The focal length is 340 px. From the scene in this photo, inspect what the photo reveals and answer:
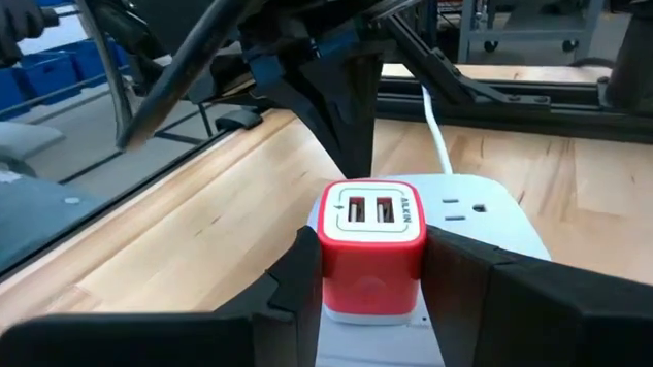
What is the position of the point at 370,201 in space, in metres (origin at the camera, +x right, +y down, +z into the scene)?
(0.014, 0.006, 0.104)

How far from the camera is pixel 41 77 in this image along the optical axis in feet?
8.100

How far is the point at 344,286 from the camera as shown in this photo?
0.095 meters

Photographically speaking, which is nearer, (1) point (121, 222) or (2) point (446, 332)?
(2) point (446, 332)

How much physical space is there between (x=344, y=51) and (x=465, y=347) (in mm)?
143

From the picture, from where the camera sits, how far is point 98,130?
89.98 inches

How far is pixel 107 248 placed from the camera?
0.978ft

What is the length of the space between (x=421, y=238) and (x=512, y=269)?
0.100ft

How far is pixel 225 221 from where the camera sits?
1.008ft

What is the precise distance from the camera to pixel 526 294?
0.055 metres

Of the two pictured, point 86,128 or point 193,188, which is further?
point 86,128

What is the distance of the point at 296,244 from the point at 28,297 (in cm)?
29.8

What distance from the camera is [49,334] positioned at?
3.5cm

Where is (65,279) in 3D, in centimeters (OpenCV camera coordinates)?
(-21.7, 8.0, 27.5)

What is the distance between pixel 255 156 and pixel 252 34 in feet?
0.752

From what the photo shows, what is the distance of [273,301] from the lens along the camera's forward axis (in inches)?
2.36

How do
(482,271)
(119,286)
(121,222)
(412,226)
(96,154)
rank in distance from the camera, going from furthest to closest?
(96,154) → (121,222) → (119,286) → (412,226) → (482,271)

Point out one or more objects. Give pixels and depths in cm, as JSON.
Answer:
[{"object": "red two-port USB charger cube", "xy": [371, 245], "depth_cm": 9.0}]
